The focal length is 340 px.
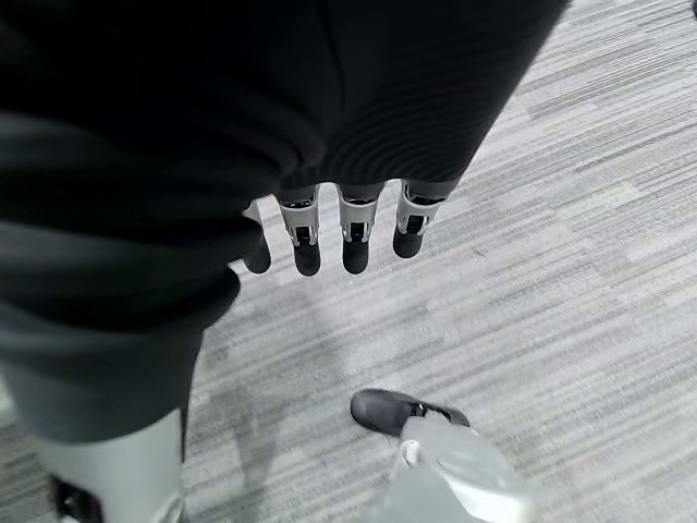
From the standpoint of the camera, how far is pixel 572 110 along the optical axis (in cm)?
72.5

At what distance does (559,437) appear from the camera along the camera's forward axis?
54.3 centimetres

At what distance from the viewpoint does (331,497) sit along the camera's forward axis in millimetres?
536

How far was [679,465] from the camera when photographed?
0.52 m

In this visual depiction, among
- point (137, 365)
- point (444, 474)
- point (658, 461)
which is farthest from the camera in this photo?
point (658, 461)

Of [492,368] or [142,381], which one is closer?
[142,381]

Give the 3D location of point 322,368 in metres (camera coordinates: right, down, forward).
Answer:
(-0.015, 0.157, 0.598)

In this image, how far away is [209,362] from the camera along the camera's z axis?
613 mm

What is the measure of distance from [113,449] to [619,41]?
1.16 meters

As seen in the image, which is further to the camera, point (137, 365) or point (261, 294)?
point (261, 294)

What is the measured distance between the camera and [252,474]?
55.5cm

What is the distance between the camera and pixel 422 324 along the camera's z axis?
0.61 m

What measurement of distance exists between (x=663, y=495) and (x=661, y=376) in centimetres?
17.8

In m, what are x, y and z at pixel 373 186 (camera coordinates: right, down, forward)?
(0.013, -0.030, 0.112)

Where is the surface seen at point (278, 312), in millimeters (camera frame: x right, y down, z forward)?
(-99, 62, 636)

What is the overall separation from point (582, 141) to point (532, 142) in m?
0.10

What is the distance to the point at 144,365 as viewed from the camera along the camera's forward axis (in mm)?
61

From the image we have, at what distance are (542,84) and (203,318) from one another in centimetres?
94.4

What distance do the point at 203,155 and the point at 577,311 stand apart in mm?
705

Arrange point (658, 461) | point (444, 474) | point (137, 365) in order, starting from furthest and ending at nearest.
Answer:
point (658, 461), point (444, 474), point (137, 365)

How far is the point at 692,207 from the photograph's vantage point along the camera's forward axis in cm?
63.5

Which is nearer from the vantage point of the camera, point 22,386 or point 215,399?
point 22,386

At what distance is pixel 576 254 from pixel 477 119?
2.274 ft
